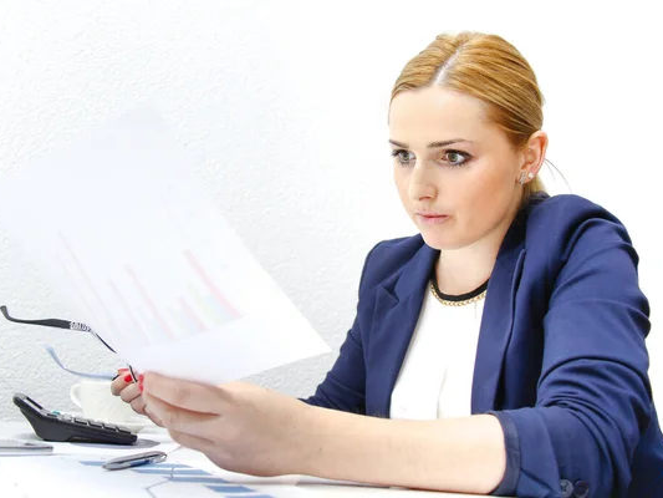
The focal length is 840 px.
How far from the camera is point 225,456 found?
2.30ft

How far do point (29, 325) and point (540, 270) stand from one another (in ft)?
3.06

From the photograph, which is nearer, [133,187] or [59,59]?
[133,187]

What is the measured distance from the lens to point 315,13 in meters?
1.69

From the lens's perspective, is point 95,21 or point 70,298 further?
point 95,21

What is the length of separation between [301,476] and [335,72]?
1.07m

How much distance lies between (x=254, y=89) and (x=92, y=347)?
0.58 meters

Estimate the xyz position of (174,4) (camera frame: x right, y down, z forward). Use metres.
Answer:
(-0.30, -0.46, 1.59)

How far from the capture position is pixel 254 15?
165 cm

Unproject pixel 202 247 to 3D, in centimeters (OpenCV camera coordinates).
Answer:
(-9, 0, 56)

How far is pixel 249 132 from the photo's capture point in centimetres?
164

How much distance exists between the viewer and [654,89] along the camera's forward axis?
1.66m

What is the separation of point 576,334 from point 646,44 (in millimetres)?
1025

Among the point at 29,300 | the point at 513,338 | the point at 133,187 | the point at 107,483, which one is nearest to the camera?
the point at 133,187

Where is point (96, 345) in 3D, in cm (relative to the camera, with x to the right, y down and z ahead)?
(-43, 18, 153)

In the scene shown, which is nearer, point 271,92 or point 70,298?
point 70,298

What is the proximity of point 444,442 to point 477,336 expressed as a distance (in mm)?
474

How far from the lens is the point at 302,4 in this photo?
168 centimetres

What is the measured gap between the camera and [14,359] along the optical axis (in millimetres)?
1490

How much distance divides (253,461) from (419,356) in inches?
21.7

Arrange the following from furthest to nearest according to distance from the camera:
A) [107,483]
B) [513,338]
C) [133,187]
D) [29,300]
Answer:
[29,300] > [513,338] > [107,483] > [133,187]

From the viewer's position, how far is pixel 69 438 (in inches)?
40.0

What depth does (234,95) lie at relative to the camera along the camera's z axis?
5.34 ft
